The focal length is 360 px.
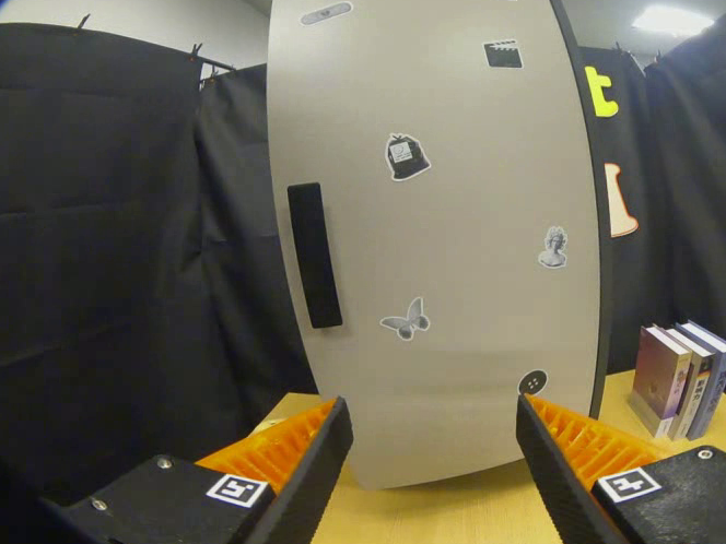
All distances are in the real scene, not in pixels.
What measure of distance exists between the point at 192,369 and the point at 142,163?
0.715 m

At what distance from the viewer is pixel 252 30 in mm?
1782

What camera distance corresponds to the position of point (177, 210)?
3.359 ft

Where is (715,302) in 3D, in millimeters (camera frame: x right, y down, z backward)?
(1073, 137, -707)

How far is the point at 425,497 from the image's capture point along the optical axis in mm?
503

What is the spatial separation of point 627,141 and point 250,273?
143.0 cm

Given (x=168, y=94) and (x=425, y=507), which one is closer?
(x=425, y=507)

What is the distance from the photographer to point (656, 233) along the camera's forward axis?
3.170 ft

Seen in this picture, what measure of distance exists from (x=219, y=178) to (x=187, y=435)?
903 millimetres

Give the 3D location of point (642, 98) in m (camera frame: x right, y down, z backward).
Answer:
(1.085, -0.810, -0.950)

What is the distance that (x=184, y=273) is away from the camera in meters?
1.015

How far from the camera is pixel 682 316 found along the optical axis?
0.871 m

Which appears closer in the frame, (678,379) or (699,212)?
(678,379)

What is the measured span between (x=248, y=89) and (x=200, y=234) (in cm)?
65.0

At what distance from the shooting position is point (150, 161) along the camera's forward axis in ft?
3.051

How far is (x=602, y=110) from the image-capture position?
1010 millimetres

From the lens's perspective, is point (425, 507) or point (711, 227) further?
point (711, 227)
